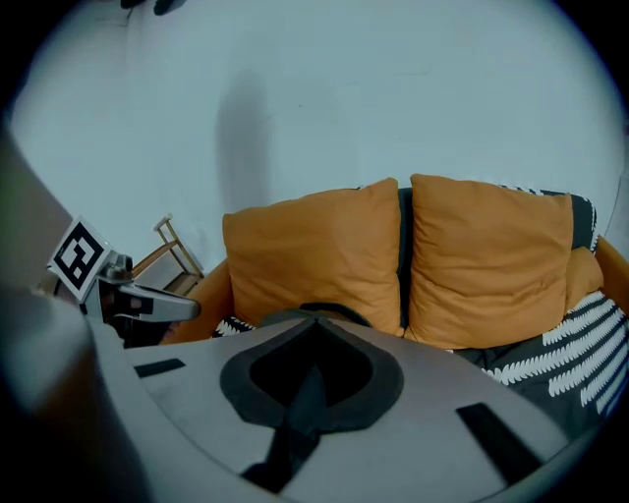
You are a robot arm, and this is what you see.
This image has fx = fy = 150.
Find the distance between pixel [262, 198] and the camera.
55 centimetres
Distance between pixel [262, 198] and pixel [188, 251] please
93 centimetres
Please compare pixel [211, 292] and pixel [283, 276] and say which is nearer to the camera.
Pixel [283, 276]
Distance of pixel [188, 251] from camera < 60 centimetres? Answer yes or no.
No
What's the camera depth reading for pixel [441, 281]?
24 centimetres
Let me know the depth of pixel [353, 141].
36 centimetres
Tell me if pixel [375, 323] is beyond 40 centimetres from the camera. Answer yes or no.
No
